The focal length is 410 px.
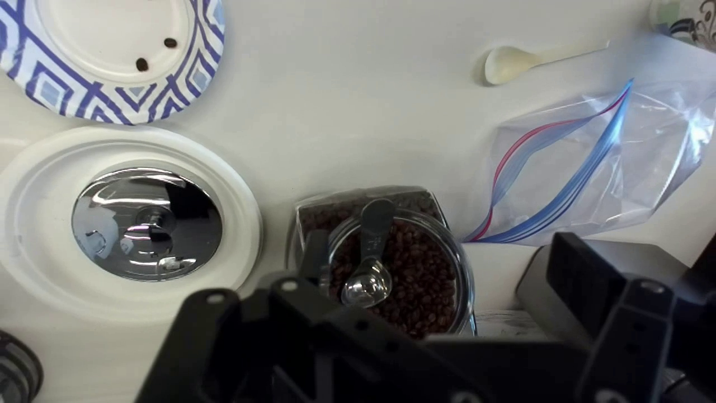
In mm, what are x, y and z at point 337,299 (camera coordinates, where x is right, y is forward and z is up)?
(-20, 343, -80)

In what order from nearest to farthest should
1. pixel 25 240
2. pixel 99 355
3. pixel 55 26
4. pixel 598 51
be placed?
pixel 55 26 → pixel 25 240 → pixel 598 51 → pixel 99 355

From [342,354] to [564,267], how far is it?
98 mm

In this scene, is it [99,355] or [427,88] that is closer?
[427,88]

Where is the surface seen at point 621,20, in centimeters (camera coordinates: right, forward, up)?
(26.3, 41.7, 18.5)

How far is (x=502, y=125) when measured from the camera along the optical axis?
0.444 meters

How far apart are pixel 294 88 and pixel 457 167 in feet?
0.651

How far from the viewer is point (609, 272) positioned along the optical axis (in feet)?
0.413

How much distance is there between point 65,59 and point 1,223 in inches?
6.27

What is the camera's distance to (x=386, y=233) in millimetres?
331

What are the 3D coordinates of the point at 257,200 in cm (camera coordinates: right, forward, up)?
(-10.6, 41.8, 0.2)

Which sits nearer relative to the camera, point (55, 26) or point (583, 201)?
point (55, 26)

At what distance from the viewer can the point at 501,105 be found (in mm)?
432

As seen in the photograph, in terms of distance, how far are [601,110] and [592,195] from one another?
0.095m

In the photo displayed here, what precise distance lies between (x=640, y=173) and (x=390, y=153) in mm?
252

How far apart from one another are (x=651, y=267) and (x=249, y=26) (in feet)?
1.903

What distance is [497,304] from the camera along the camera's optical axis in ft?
1.955

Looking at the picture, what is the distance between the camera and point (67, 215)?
37.6 centimetres

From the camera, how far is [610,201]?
40.5 cm

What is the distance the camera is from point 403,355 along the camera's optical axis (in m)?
0.081

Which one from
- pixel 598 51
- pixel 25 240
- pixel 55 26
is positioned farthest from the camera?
pixel 598 51

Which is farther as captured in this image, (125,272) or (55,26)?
(125,272)

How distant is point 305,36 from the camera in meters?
0.351
